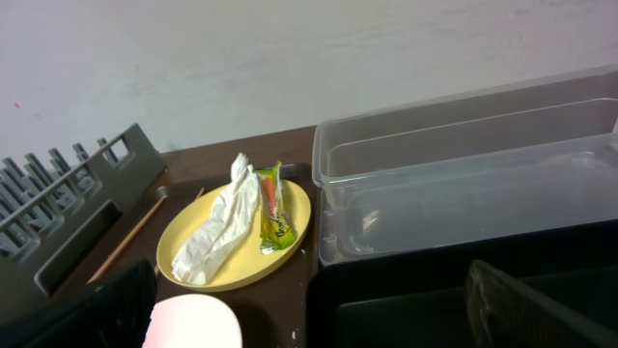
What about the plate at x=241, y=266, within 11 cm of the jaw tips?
no
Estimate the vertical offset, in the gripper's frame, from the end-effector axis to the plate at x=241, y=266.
15.8 cm down
